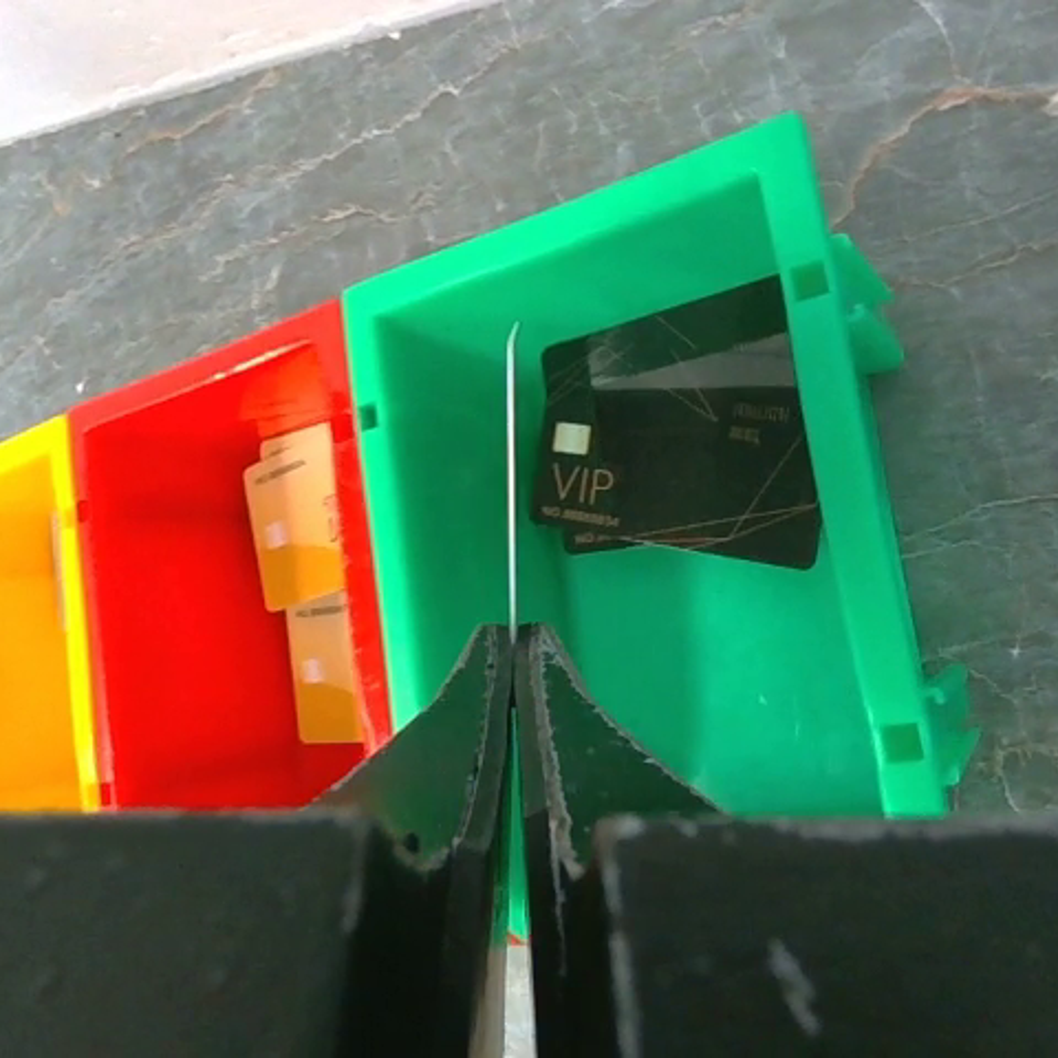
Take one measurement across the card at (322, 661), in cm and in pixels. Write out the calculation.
True size ≈ 5.1 cm
Edge pixels: (315, 600), (332, 740)
Size in pixels = √((332 - 315)² + (740 - 600)²) = 141 px
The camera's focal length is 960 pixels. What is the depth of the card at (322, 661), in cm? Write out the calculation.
Distance = focal length × true size / size in pixels = 960 × 5.1 / 141 = 34.7 cm
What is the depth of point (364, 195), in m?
0.349
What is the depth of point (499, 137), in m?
0.318
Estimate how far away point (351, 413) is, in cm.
24.5
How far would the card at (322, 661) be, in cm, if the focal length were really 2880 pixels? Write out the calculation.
Distance = focal length × true size / size in pixels = 2880 × 5.1 / 141 = 104.2 cm
